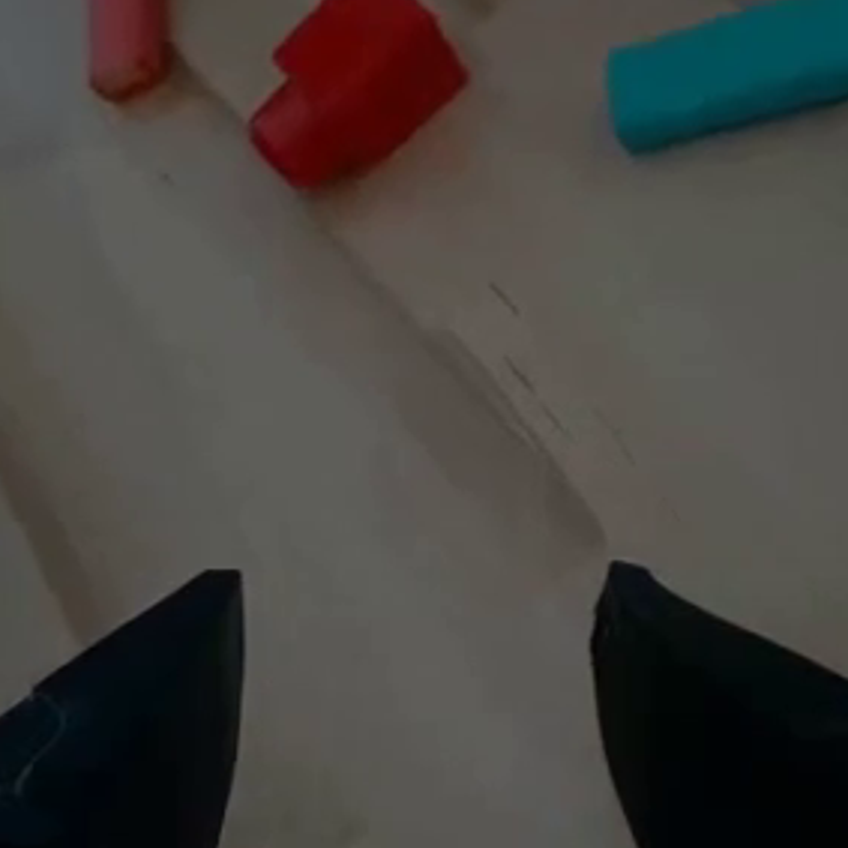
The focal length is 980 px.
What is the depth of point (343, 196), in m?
0.289
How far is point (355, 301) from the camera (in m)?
0.277
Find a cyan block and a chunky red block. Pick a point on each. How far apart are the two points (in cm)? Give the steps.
Cyan block: at (810, 49), depth ≈ 22.0 cm
Chunky red block: at (370, 64), depth ≈ 25.8 cm
Gap across the image ≈ 9.9 cm
Depth gap = 25.8 − 22.0 = 3.8 cm
Distance = √(gap across the image² + depth gap²) = √(9.9² + 3.8²) = 10.6 cm
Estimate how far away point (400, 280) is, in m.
0.272
